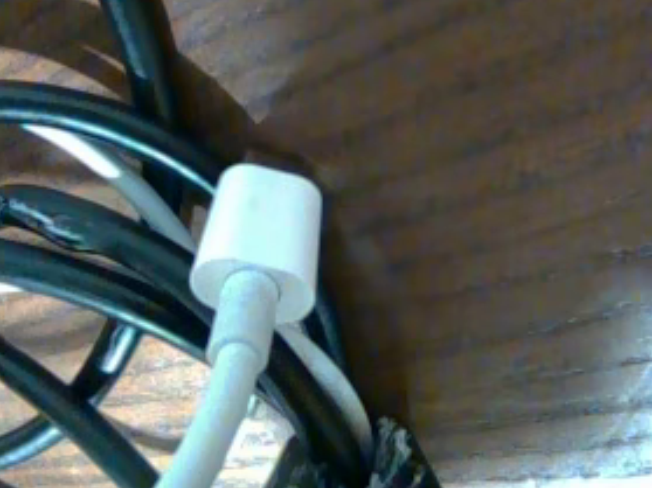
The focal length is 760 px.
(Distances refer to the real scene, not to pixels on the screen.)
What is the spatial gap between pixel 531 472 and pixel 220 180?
0.050m

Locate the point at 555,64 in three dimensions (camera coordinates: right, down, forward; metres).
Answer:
(0.021, -0.017, 0.069)

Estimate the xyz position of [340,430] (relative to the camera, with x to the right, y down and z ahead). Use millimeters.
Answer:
(2, 22, 88)

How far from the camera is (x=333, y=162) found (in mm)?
83

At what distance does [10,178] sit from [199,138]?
3.3 centimetres

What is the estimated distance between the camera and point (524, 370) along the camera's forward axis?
0.084 m

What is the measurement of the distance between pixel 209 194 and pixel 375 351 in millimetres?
27

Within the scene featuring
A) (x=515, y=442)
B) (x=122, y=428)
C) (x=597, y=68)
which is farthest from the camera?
(x=122, y=428)

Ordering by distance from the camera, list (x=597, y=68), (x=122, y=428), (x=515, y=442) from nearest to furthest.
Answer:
(x=597, y=68) < (x=515, y=442) < (x=122, y=428)

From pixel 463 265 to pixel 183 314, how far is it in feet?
0.113

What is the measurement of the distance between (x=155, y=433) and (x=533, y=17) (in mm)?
82

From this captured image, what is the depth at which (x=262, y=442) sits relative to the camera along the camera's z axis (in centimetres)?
10.7

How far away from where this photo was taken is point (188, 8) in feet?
0.269

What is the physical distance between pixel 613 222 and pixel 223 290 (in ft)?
0.130

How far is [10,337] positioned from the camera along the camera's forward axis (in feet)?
0.392

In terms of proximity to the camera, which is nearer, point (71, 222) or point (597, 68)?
point (597, 68)

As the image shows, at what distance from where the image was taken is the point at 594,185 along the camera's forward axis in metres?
0.072

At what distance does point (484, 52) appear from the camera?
0.071 meters

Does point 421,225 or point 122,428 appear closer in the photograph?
point 421,225

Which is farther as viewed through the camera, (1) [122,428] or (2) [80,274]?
(1) [122,428]

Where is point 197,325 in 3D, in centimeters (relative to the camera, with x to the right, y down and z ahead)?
(-1.6, 1.0, 9.2)

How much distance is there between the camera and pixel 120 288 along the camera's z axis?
0.092 metres

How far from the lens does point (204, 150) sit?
88 mm
